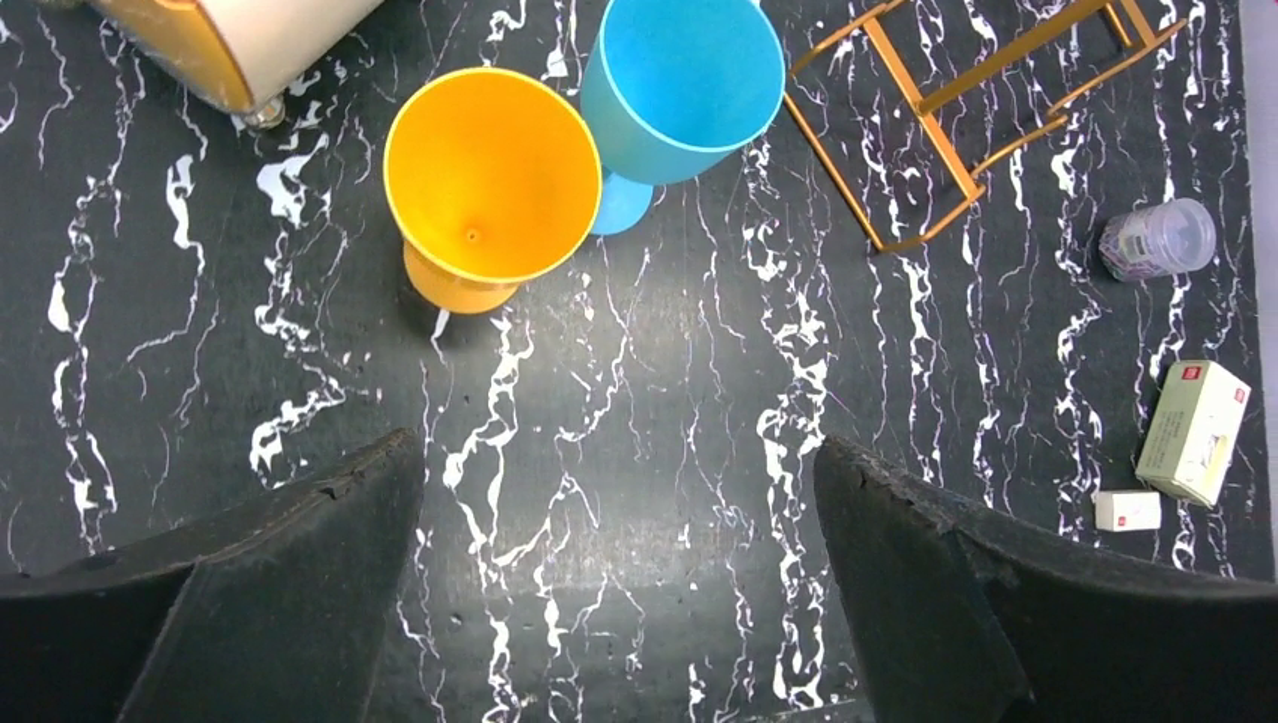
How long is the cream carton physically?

Approx. 11.8 centimetres

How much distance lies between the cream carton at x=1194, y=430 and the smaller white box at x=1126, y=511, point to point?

Approx. 8.8 centimetres

